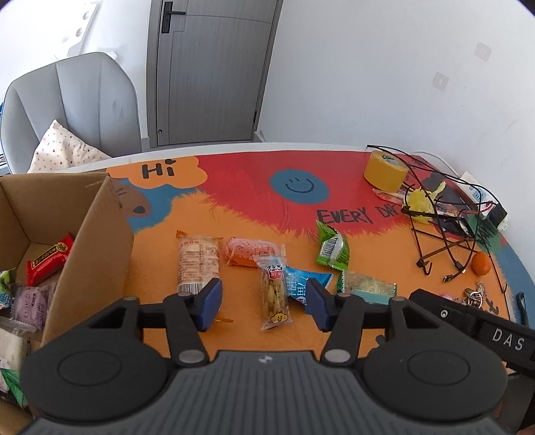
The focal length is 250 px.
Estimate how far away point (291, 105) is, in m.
1.43
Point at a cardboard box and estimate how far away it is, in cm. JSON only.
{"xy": [94, 241], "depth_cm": 14.2}
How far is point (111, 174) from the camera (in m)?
0.33
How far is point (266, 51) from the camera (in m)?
1.51
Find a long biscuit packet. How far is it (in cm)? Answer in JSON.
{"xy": [198, 263], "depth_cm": 22.3}
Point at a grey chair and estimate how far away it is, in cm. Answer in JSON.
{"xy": [74, 104], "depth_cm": 54.1}
